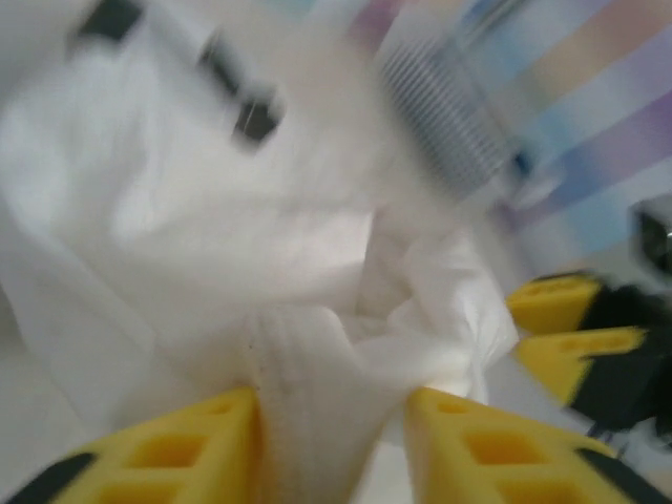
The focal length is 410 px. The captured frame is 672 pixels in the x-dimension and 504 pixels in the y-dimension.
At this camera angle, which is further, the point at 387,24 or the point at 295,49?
the point at 387,24

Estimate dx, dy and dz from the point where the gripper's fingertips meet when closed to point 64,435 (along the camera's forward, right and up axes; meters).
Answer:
(0.123, -0.141, -0.061)

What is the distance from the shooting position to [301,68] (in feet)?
1.72

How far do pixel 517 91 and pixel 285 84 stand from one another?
1.625 ft

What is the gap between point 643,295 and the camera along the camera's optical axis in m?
0.26

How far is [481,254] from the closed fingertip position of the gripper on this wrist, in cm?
58.1

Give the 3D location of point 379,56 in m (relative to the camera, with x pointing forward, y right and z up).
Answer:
(0.634, 0.077, 0.305)

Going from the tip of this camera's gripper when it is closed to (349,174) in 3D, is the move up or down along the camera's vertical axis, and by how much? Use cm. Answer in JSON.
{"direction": "up", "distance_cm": 12.8}

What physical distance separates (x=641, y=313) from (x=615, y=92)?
56.4cm

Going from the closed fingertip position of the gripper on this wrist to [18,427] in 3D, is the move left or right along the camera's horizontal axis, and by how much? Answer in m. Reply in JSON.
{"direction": "left", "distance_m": 0.158}

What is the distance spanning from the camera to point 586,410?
0.742ft

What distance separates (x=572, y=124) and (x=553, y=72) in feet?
0.32

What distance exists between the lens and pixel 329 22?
632mm

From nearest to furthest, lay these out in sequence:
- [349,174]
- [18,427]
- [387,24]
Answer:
[18,427]
[349,174]
[387,24]

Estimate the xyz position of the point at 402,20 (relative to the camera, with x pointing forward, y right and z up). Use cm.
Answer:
(57.7, 10.3, 32.9)

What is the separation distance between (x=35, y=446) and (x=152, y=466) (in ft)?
0.63

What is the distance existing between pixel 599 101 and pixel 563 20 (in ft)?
0.52

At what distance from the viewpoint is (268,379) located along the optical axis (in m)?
0.09

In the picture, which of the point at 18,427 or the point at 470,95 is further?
the point at 470,95

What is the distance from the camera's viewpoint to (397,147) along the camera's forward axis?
59.7 cm

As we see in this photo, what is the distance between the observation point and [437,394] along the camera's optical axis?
8.4 centimetres

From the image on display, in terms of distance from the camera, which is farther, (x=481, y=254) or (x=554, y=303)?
(x=481, y=254)

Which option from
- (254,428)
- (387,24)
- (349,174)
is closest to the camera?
(254,428)

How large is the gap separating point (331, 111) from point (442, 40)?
36.2cm

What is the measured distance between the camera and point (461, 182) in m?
0.59

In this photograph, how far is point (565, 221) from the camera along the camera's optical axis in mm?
716

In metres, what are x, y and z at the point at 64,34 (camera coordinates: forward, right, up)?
(0.321, -0.209, 0.172)
